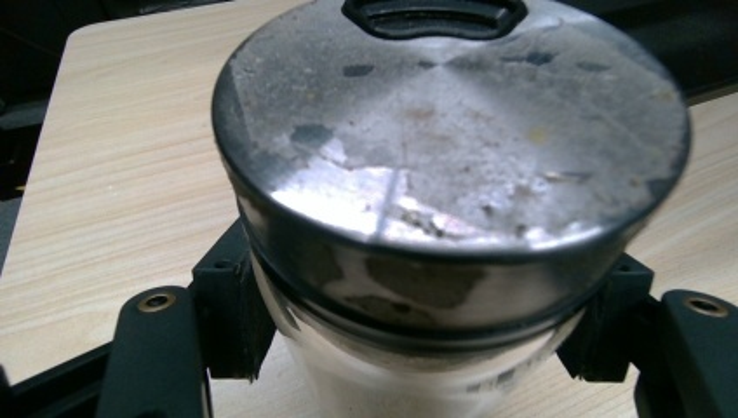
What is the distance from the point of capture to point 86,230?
0.202 metres

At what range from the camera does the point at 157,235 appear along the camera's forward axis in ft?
0.653

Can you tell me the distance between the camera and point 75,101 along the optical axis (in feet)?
0.938

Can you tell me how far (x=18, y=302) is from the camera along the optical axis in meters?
0.176

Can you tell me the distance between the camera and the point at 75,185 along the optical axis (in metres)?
0.226

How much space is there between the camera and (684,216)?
0.661 ft

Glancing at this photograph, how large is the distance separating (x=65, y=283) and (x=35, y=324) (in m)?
0.021

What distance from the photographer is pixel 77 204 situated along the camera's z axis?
0.215 metres

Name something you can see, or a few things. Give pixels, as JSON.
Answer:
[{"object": "black handle", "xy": [432, 16]}]

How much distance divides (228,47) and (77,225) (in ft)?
0.672

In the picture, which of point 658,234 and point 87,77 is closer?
point 658,234

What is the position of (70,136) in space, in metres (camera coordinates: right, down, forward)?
(-0.206, -0.050, 0.258)

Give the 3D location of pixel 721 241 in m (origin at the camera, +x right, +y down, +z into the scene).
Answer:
(0.179, 0.016, 0.190)

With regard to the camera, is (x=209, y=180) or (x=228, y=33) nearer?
(x=209, y=180)

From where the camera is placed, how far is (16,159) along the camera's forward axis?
133.0 centimetres

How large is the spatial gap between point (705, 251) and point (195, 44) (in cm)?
40.0

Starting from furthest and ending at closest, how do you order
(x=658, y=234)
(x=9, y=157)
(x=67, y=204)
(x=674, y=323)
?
(x=9, y=157)
(x=67, y=204)
(x=658, y=234)
(x=674, y=323)

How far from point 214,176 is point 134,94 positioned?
12.9cm
